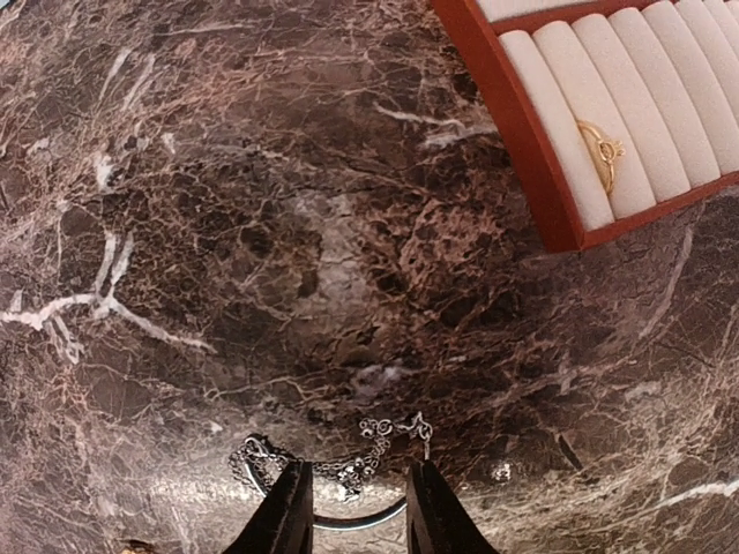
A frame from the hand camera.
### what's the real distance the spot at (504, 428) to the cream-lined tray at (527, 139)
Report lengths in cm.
About 8.2 cm, straight-line.

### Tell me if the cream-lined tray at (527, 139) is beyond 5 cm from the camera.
Yep.

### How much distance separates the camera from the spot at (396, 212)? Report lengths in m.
The depth is 0.110 m.

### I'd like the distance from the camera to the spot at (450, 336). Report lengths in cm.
10.9 cm, roughly.

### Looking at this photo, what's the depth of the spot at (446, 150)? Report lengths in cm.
Somewhere near 10.8 cm.

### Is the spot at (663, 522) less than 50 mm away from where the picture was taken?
Nope.

